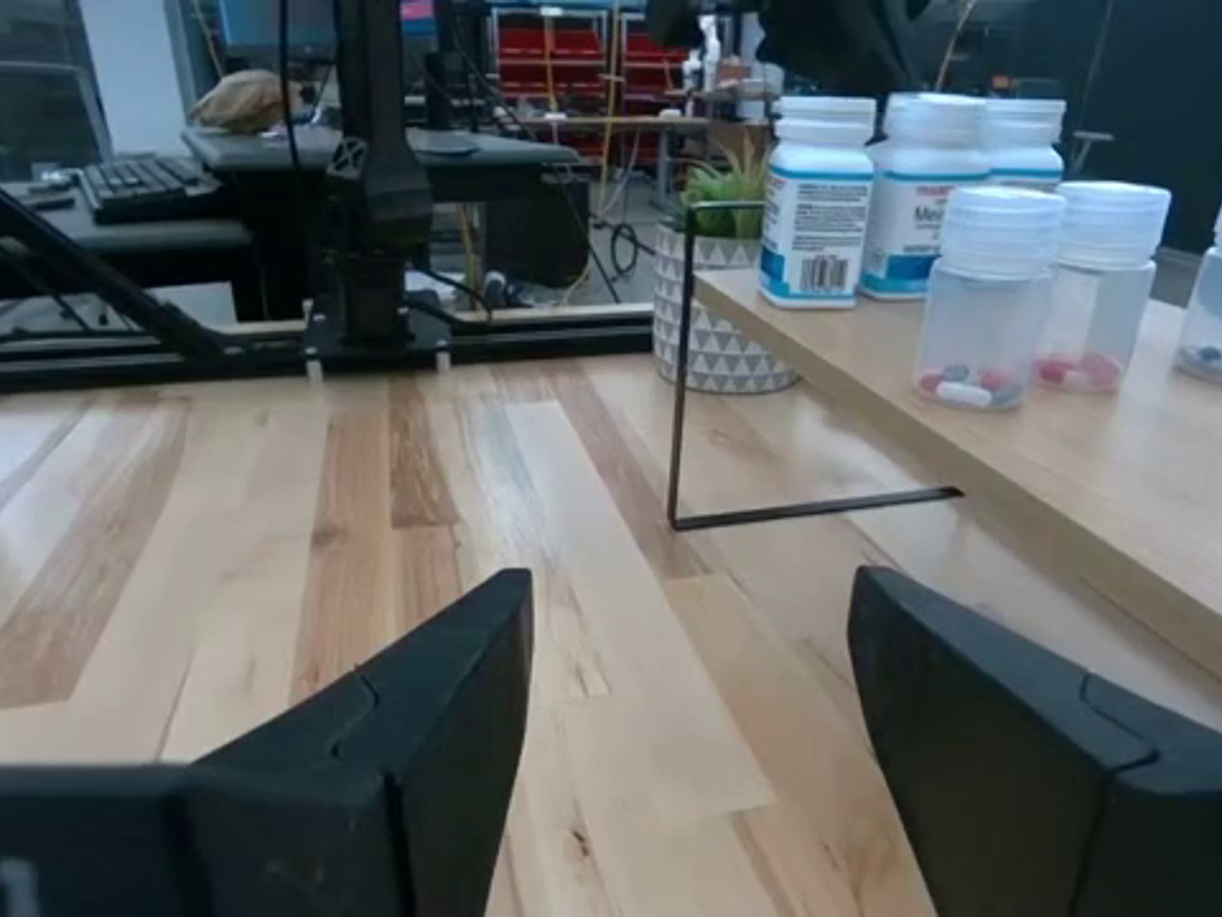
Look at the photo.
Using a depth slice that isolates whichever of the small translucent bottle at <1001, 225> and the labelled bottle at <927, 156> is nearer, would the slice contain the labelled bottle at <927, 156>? No.
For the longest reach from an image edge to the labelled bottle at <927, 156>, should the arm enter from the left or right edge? Left.
